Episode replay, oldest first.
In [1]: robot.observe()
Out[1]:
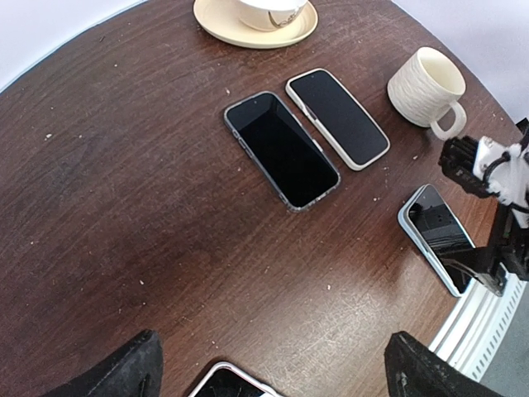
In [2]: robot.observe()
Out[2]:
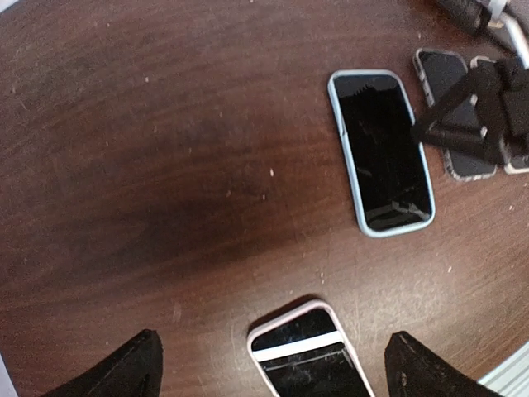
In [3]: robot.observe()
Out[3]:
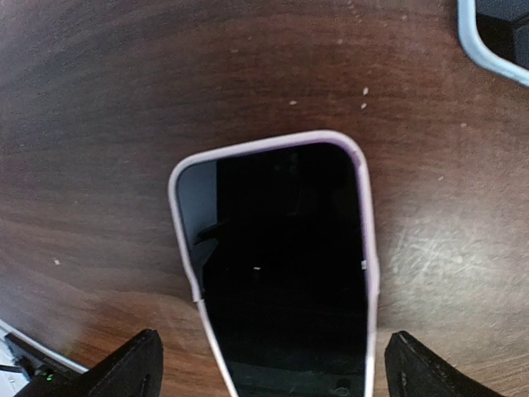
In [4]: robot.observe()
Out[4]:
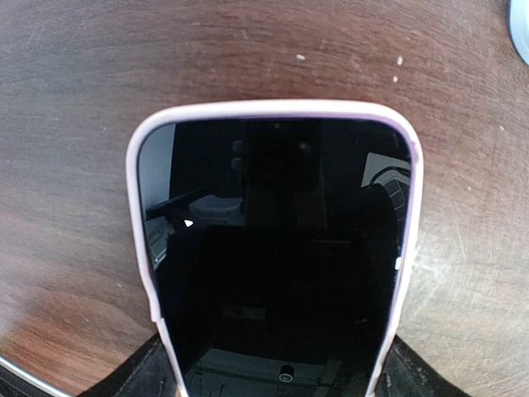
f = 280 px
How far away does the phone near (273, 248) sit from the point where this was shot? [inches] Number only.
3.1
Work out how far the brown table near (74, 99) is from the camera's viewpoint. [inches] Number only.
2.8
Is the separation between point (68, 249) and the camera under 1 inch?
no
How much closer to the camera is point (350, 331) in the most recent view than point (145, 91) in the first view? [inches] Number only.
9.3
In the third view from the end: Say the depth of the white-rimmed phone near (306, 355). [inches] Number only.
8.0
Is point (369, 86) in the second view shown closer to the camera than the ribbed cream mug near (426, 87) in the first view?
yes
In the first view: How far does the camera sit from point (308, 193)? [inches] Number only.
11.9
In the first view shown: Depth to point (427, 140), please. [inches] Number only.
14.6
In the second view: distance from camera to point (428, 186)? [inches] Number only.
8.9
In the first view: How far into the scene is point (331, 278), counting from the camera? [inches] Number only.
11.3
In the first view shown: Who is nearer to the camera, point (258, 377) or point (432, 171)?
point (258, 377)
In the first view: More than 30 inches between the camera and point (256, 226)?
no
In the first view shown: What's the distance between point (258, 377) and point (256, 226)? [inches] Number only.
6.3
